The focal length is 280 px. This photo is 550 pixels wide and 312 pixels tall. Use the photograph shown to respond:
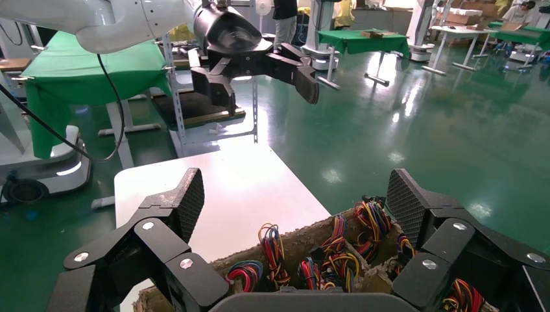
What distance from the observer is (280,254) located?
1.312 feet

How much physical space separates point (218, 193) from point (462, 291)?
0.680 metres

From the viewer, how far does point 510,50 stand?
521.0 centimetres

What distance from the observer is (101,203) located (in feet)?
5.246

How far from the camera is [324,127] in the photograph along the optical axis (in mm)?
2724

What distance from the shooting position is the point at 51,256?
1317 millimetres

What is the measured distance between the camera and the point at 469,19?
4.942 meters

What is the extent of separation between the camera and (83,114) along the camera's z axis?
2.596 metres

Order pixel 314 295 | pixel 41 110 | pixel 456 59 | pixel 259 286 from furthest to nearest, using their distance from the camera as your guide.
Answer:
1. pixel 456 59
2. pixel 41 110
3. pixel 259 286
4. pixel 314 295

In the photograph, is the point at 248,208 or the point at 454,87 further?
the point at 454,87

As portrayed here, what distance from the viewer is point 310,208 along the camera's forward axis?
836mm

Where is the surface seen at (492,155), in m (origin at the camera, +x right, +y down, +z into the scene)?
(1.904, -0.038, 2.472)

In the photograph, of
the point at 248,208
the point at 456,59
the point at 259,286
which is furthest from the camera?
the point at 456,59

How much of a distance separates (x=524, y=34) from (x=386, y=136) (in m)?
4.173

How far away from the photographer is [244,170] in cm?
98.5

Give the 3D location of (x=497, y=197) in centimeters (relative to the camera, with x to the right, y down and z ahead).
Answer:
(157.8, 27.5, 199.9)

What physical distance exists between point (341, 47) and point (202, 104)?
1.975 metres

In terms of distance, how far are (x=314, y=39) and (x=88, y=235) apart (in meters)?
3.574

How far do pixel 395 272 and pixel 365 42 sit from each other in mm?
3249

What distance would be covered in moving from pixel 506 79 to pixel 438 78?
1.040 m

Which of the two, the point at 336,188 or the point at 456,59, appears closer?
the point at 336,188

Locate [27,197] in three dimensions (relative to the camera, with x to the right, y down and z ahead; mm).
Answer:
(-1389, 211, 1560)

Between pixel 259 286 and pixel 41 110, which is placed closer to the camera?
pixel 259 286
